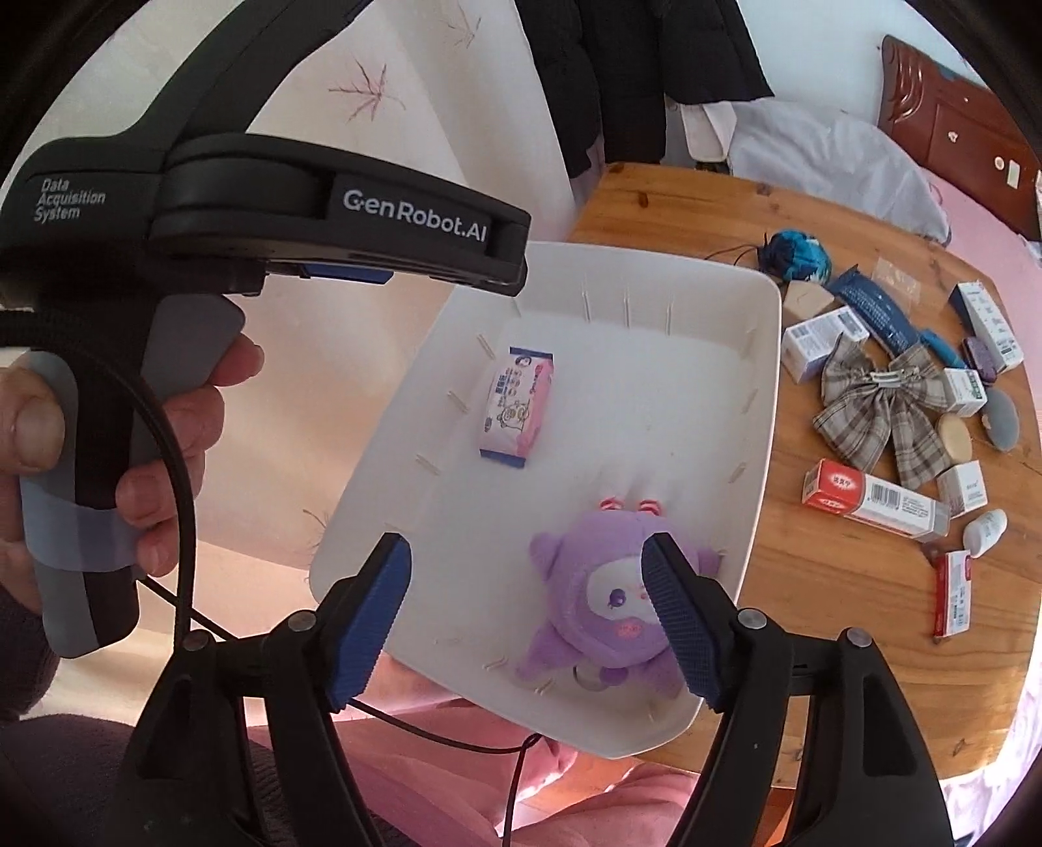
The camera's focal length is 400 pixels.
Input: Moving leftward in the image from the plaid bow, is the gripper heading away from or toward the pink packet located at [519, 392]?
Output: toward
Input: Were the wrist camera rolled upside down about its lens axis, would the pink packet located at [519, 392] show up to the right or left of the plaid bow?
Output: right
